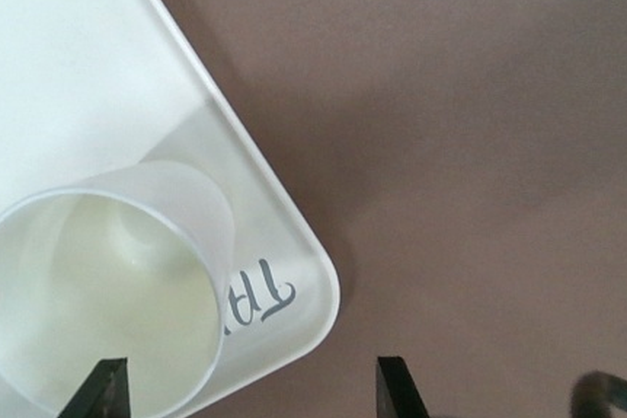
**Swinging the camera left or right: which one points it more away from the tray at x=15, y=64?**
right

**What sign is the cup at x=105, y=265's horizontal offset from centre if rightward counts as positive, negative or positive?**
negative

